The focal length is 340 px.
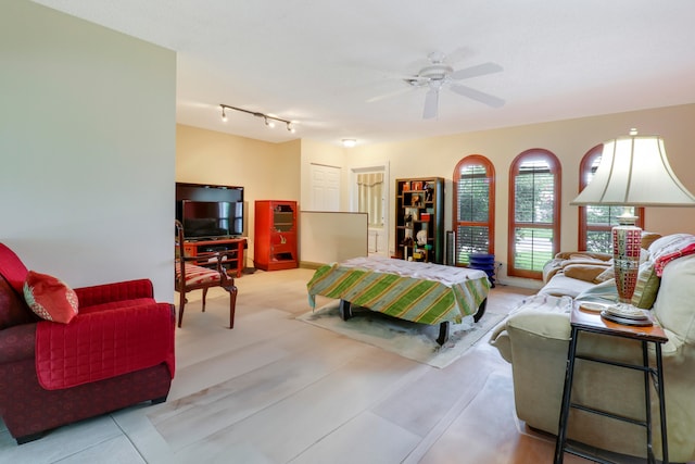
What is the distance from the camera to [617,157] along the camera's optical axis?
164 cm

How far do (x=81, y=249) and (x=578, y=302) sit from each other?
3.39 meters

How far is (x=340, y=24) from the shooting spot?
257cm

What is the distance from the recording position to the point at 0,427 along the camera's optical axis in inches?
75.4

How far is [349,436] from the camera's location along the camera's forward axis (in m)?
1.84

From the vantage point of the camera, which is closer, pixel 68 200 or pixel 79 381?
pixel 79 381

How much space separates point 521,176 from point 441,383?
420cm

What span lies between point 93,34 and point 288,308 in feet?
10.3

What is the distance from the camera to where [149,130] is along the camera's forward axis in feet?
9.64

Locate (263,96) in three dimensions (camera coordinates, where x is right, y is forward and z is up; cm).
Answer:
(-105, 426, 169)

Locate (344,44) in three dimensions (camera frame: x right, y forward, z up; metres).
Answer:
(-0.02, 2.87, 1.58)

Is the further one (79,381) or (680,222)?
(680,222)

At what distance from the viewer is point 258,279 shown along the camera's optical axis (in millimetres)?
5816

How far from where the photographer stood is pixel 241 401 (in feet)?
7.13

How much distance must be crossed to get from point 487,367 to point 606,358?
45.2 inches

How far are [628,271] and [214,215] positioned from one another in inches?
220

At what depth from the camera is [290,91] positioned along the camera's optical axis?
408cm

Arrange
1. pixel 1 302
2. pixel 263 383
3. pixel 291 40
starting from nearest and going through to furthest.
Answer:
1. pixel 1 302
2. pixel 263 383
3. pixel 291 40

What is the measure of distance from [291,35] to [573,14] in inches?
81.6

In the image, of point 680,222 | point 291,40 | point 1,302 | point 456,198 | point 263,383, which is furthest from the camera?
point 456,198

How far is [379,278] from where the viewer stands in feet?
11.1

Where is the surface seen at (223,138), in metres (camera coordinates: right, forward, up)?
(-2.29, 6.31, 1.72)
